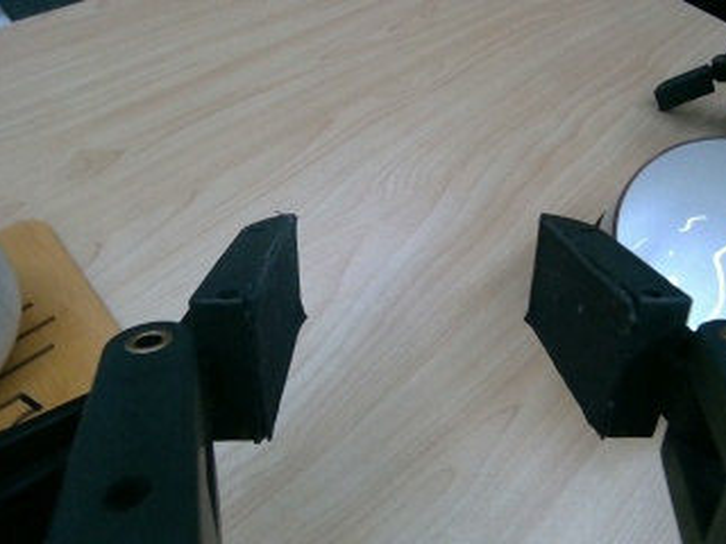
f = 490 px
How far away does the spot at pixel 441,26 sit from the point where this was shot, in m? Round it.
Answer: 0.45
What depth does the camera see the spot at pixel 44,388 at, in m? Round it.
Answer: 0.25
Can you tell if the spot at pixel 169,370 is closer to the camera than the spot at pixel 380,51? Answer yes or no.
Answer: Yes
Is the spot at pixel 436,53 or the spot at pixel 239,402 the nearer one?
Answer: spot at pixel 239,402
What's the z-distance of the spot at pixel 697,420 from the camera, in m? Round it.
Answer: 0.07
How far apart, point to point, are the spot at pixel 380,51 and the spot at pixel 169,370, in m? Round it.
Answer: 0.41
